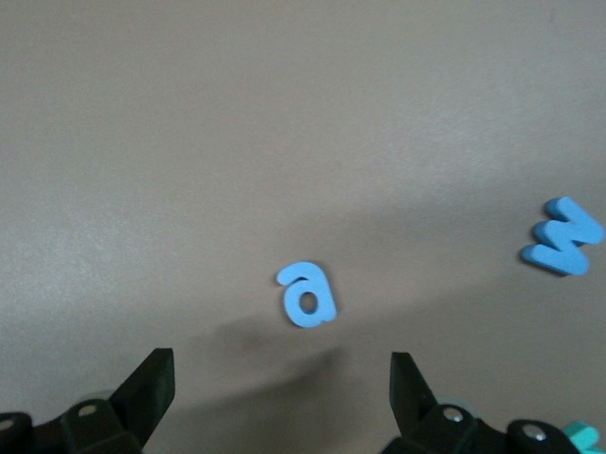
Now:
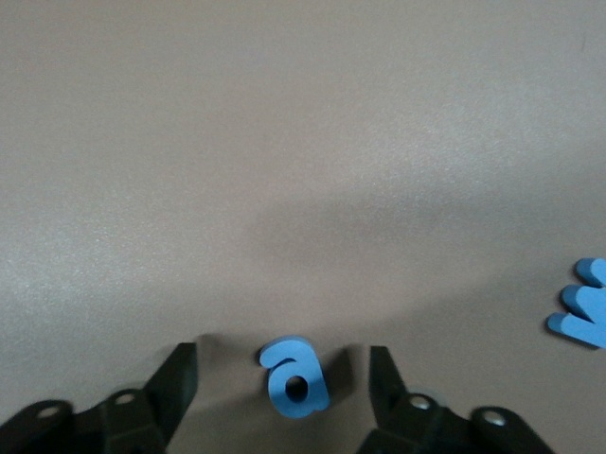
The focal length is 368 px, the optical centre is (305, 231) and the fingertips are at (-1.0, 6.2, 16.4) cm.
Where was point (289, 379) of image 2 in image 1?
[302, 295]
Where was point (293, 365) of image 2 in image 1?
[306, 284]
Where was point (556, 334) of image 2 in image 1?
[529, 263]
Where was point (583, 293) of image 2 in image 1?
[551, 226]
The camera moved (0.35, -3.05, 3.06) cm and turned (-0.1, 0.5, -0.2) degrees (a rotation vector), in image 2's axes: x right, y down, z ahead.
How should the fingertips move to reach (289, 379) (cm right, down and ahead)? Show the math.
Match in image 1: (302, 295)
Lens distortion: small
Corrected for the turn = (302, 295) rotated by (0.1, -0.5, 0.2) degrees = (299, 294)
Disparity in y = 294 − 379 = -85 px
Pixels from centre = 294 − 231 = 63 px
Depth = (focal length × move down − pixels from centre × move ahead) ÷ disparity = (368 × (-3.05) − 63 × 3.06) ÷ (-85) = (-1122.4 − 192.78) ÷ (-85) = -1315.18 ÷ (-85) = 15.5 cm
Right of the camera = (x − centre x) × depth ÷ focal length = (289 − 305) × 15.5 ÷ 368 = -0.7 cm
Down from the camera = (y − centre y) × depth ÷ focal length = (379 − 231) × 15.5 ÷ 368 = 6.2 cm
Offset = (right, down, depth) − fingertips = (-0.7, 6.2, 15.5) − (-1.0, 6.2, 16.4) = (0.3, 0.0, -0.9) cm
Would the fingertips close on that exact spot? yes
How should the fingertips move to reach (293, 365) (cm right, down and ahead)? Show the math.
Match in image 1: (306, 284)
Lens distortion: small
Corrected for the turn = (306, 284) rotated by (0.1, -0.5, 0.2) degrees = (303, 283)
Disparity in y = 283 − 365 = -82 px
Pixels from centre = 283 − 231 = 52 px
Depth = (focal length × move down − pixels from centre × move ahead) ÷ disparity = (368 × (-3.05) − 52 × 3.06) ÷ (-82) = (-1122.4 − 159.12) ÷ (-82) = -1281.52 ÷ (-82) = 15.6 cm
Right of the camera = (x − centre x) × depth ÷ focal length = (293 − 305) × 15.6 ÷ 368 = -0.5 cm
Down from the camera = (y − centre y) × depth ÷ focal length = (365 − 231) × 15.6 ÷ 368 = 5.7 cm
Offset = (right, down, depth) − fingertips = (-0.5, 5.7, 15.6) − (-1.0, 6.2, 16.4) = (0.5, -0.5, -0.8) cm
Would the fingertips close on that exact spot? yes
